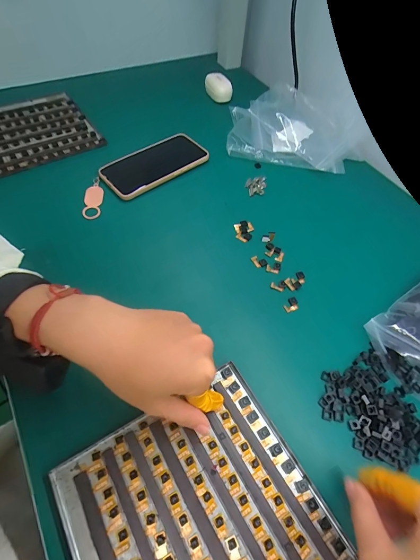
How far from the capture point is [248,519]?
236mm

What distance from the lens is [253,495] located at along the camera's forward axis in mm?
244

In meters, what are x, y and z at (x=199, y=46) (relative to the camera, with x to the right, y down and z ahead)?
(-0.028, -0.639, 0.810)

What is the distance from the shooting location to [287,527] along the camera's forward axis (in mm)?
235

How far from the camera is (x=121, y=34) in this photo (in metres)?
0.531

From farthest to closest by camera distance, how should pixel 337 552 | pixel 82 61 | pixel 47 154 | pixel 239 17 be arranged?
pixel 239 17 > pixel 82 61 > pixel 47 154 > pixel 337 552

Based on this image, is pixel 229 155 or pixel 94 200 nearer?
pixel 94 200

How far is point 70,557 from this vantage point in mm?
220

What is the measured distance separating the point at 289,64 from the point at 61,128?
449 mm

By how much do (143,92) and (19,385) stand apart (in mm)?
719

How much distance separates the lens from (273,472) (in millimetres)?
253

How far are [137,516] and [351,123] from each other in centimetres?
62.2

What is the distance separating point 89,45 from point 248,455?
617 mm

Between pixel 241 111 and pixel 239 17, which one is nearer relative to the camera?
pixel 241 111

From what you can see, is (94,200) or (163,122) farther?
(163,122)

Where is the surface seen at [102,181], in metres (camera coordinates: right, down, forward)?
(-0.159, -0.145, 0.437)

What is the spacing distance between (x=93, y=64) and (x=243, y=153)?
34.5cm

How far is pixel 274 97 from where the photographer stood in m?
0.534

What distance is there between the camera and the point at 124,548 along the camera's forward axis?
22.2 cm

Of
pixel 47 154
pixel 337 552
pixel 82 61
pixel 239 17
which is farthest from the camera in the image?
pixel 239 17

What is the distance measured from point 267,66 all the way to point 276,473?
91.4 cm

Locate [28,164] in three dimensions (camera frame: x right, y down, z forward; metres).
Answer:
(-0.269, -0.171, 0.440)

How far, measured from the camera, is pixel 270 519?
23.6 centimetres
